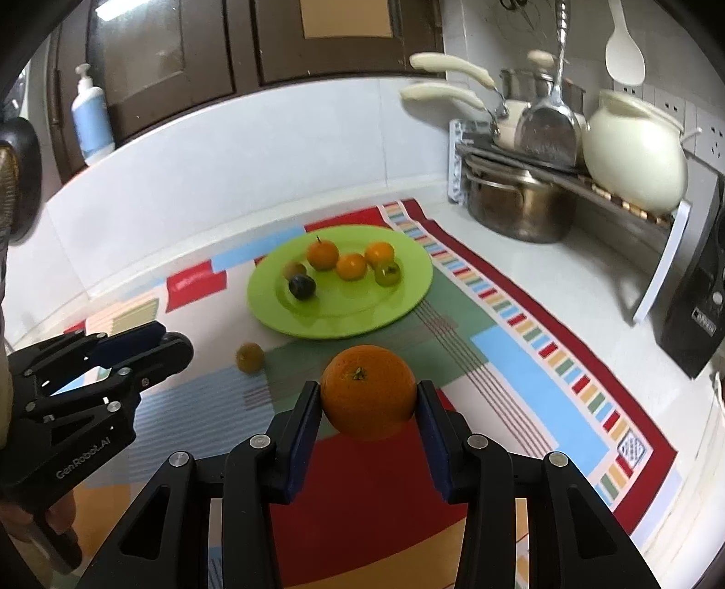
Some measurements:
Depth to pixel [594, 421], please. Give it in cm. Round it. 16 cm.
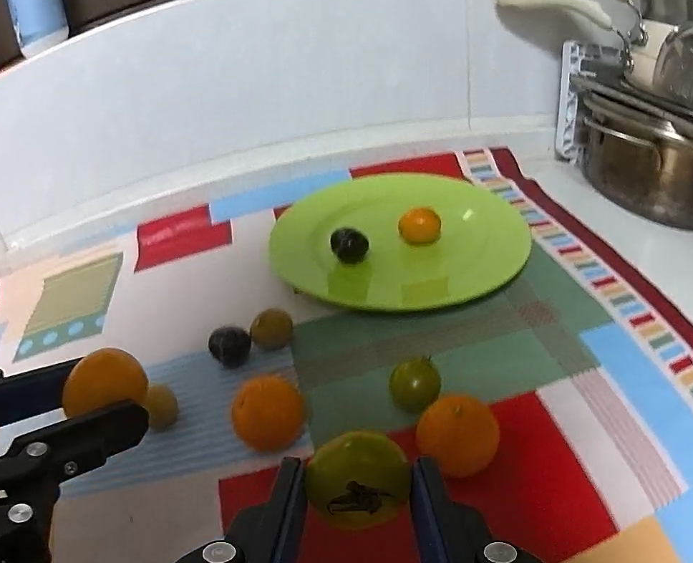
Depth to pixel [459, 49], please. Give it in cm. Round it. 45 cm.
